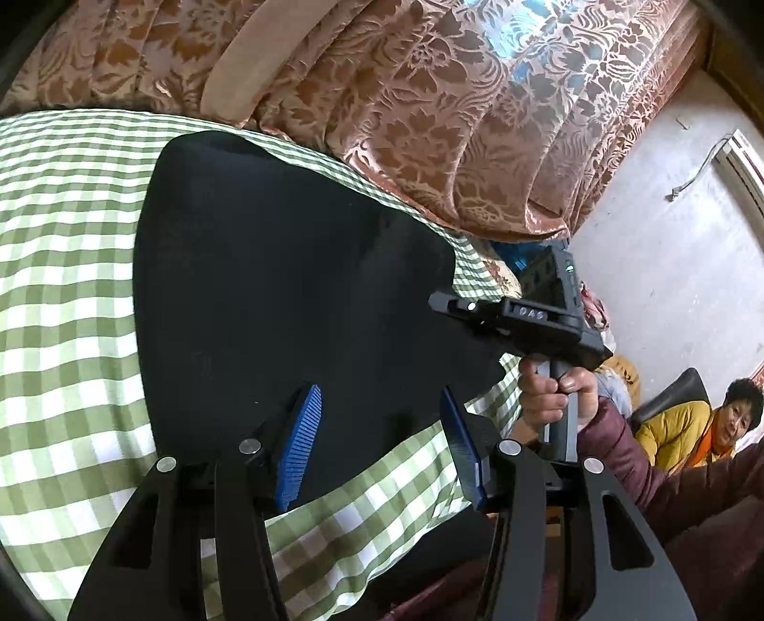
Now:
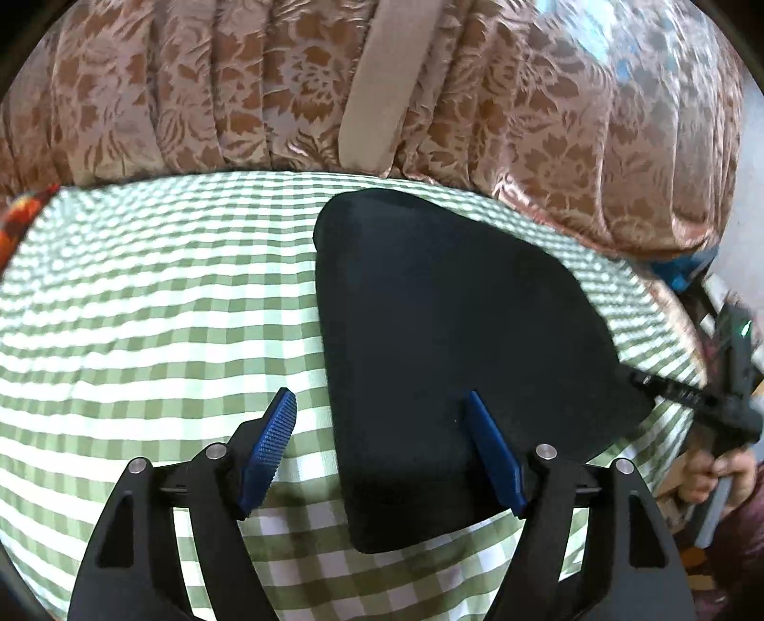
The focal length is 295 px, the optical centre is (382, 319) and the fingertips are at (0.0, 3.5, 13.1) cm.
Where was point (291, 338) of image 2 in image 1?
[121, 293]
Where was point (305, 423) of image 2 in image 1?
[135, 392]
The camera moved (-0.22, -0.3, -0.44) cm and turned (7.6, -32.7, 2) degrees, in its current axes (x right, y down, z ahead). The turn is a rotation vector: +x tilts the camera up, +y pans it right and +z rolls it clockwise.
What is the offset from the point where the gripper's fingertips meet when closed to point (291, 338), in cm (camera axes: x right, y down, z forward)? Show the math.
Match in image 1: (121, 293)
Lens distortion: too large to triangulate
Depth ≈ 20.4 cm
Right of the camera ≈ -6.5 cm
Down from the camera ≈ 1.4 cm
Offset = (right, down, depth) − fingertips = (-6.5, 1.4, 20.4) − (0.0, 3.5, 13.1) = (-6.5, -2.1, 7.3) cm
Between the fingers? no
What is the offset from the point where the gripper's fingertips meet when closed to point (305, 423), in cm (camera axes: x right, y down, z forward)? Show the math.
Match in image 1: (135, 392)
Lens distortion: too large to triangulate
Depth ≈ 16.1 cm
Right of the camera ≈ -4.5 cm
Down from the camera ≈ 6.1 cm
Offset = (right, down, depth) − fingertips = (-4.5, 6.1, 16.1) − (0.0, 3.5, 13.1) = (-4.5, 2.6, 3.0) cm
Between the fingers? no
